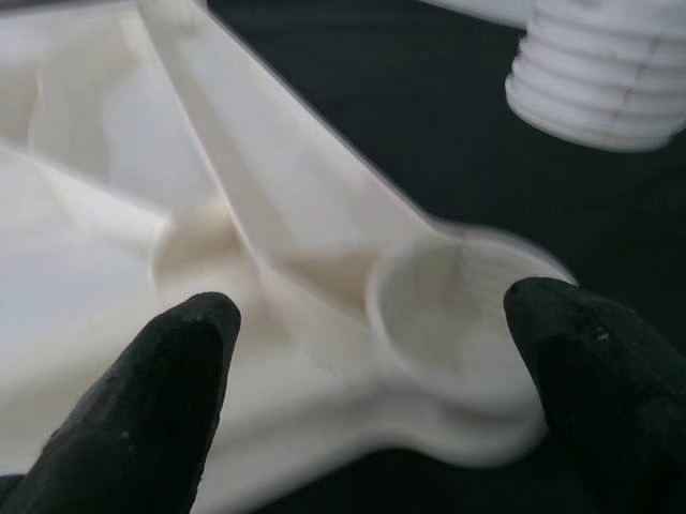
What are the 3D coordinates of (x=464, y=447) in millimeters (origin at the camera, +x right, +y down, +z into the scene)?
(34, 56, 127)

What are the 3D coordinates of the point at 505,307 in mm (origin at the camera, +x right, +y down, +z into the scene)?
(37, 12, 102)

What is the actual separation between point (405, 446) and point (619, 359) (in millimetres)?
81

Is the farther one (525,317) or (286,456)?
(286,456)

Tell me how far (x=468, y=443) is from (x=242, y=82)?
28.6 cm

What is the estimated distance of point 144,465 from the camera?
0.195 ft

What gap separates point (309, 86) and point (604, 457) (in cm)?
31.7

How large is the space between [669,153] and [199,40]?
358mm

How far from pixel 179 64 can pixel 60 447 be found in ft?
1.135

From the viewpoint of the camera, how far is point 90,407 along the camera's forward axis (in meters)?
0.062

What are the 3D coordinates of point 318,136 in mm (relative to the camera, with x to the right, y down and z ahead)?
(-17, -71, 260)

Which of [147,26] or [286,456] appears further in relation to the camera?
[147,26]

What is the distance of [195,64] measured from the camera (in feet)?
1.116

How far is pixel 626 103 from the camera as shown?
0.262m

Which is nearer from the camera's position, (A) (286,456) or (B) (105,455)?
(B) (105,455)

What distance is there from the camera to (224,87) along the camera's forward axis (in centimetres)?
31.4

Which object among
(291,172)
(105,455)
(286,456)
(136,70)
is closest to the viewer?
(105,455)

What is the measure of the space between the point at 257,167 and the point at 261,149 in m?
0.020

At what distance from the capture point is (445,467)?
0.409 feet

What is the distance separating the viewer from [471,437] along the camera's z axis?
0.418ft

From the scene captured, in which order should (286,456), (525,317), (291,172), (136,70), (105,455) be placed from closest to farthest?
(105,455) → (525,317) → (286,456) → (291,172) → (136,70)

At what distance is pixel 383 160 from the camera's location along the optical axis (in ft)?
0.816

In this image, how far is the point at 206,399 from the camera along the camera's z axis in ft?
0.256
